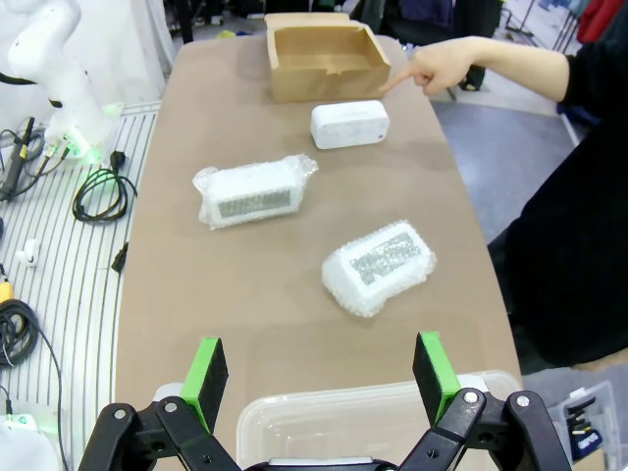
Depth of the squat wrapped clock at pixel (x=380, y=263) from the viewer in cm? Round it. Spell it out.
forty-seven centimetres
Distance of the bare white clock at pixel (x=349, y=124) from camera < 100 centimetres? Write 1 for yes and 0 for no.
1
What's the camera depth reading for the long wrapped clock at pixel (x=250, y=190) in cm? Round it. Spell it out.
fifty centimetres
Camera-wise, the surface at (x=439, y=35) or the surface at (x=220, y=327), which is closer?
the surface at (x=220, y=327)
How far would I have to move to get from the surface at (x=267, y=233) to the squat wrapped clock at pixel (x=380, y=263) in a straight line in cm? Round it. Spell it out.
nineteen centimetres
